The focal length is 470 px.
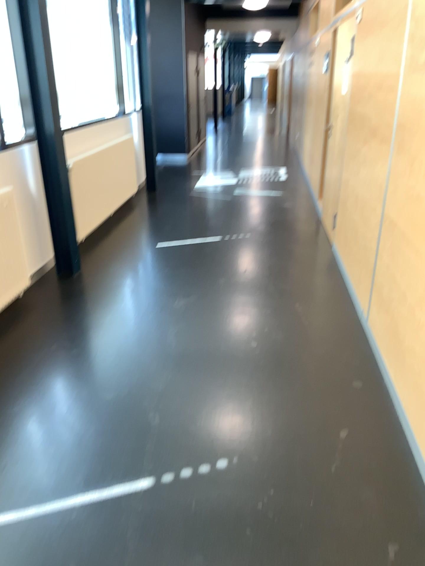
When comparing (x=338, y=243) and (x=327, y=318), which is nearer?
(x=327, y=318)

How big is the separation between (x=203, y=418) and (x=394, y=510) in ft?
3.03

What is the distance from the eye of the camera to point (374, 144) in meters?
2.95

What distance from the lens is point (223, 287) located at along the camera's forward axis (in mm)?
3768

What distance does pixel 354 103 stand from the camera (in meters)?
3.69

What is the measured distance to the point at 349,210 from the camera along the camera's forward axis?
3.72m

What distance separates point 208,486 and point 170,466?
199 mm

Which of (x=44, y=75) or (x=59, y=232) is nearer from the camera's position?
(x=44, y=75)

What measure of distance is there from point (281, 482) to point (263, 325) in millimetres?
1355

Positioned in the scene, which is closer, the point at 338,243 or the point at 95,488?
the point at 95,488

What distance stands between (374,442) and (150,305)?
6.10ft

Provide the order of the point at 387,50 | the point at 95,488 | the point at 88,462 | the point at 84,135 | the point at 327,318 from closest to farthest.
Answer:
1. the point at 95,488
2. the point at 88,462
3. the point at 387,50
4. the point at 327,318
5. the point at 84,135

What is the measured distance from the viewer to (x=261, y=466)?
6.66ft

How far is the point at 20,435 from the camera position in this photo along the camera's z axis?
7.28ft

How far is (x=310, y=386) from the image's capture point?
2566 mm

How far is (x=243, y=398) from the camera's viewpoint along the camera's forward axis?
247 centimetres

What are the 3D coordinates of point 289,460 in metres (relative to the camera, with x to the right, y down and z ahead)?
(0.34, 0.80, 2.07)

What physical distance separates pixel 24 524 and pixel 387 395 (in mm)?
1776

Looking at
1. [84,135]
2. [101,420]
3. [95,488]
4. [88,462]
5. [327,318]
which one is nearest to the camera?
[95,488]

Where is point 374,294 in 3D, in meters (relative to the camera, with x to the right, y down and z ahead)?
(0.97, 0.10, 2.81)

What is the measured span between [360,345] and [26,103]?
2.93 metres

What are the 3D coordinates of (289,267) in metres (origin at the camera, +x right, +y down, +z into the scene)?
(0.69, -0.08, 4.16)

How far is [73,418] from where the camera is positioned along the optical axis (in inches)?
91.7
